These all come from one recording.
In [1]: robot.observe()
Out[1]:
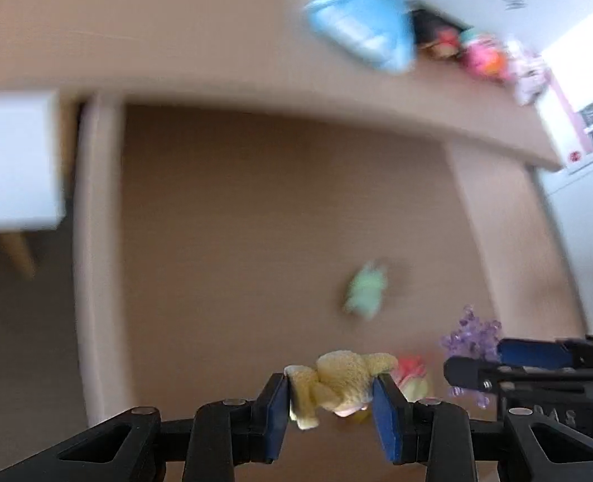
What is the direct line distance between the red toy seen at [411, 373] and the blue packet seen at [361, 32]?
Close to 28.4 centimetres.

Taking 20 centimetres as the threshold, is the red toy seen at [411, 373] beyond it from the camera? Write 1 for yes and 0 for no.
1

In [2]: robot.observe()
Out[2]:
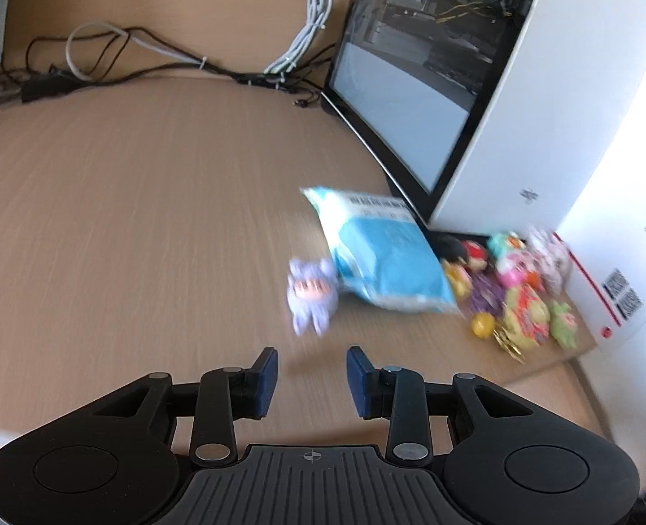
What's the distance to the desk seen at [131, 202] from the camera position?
24.2 centimetres from the camera.

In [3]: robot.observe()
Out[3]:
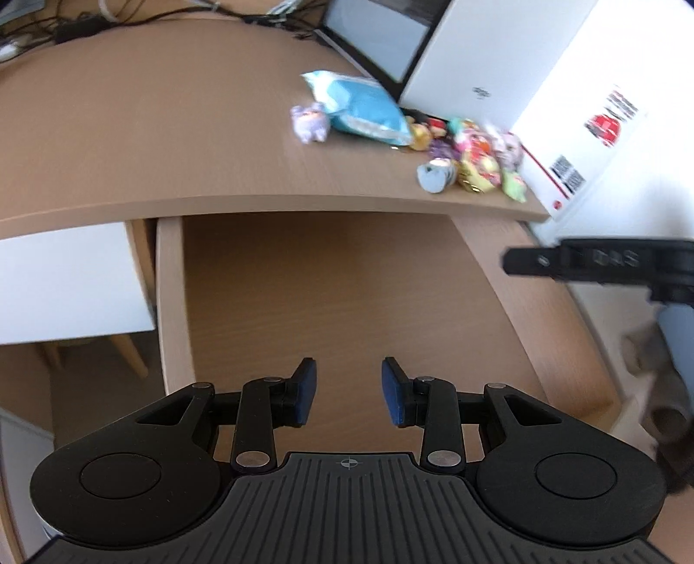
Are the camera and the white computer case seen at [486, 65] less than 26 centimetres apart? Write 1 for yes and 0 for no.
0

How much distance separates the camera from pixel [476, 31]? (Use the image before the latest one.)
Pixel [476, 31] sits about 21.6 centimetres away.

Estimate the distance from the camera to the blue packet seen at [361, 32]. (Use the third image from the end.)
Somewhere near 27.3 centimetres.

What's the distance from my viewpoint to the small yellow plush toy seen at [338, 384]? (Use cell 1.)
Looks like 12.9 centimetres.

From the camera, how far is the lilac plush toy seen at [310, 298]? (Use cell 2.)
The depth is 19.4 centimetres.

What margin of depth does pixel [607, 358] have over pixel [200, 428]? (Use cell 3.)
27.1 centimetres farther.

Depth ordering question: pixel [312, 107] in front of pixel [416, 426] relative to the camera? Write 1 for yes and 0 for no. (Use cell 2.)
0

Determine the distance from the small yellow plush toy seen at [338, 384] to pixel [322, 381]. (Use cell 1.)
About 0.6 centimetres, straight-line.

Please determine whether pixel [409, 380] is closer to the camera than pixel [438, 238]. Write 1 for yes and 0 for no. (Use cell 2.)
1

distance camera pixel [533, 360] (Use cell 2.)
Its depth is about 24.3 centimetres.

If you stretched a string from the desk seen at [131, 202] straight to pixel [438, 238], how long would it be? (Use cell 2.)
About 26.1 centimetres, straight-line.

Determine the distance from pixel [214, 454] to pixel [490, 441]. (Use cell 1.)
About 6.2 centimetres, straight-line.

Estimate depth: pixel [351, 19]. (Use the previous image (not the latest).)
Close to 45.2 centimetres.

